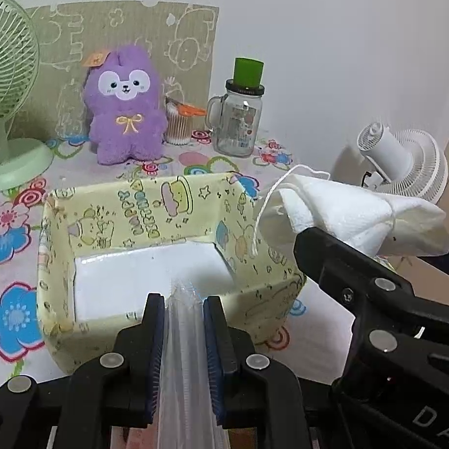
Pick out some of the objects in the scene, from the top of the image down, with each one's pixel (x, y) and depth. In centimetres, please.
- purple plush toy: [122, 94]; 47.2 cm
- cotton swab container: [180, 117]; 54.9 cm
- glass mason jar mug: [233, 118]; 52.2 cm
- white fan: [409, 162]; 61.7 cm
- yellow storage box: [215, 209]; 33.7 cm

